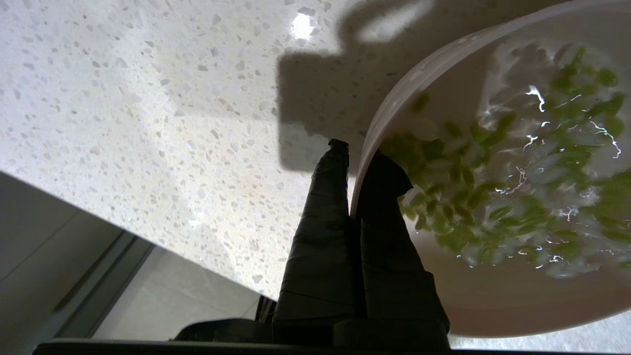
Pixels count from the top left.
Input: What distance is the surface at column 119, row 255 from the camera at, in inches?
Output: approximately 32.9 in
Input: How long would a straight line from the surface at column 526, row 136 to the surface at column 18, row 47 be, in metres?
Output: approximately 0.201 m
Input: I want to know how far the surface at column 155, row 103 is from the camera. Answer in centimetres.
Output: approximately 13.8 cm
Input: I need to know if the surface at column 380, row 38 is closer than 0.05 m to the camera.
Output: nope
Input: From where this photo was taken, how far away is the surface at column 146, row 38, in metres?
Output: approximately 0.121 m
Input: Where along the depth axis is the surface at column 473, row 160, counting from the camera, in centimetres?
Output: approximately 13.1 cm
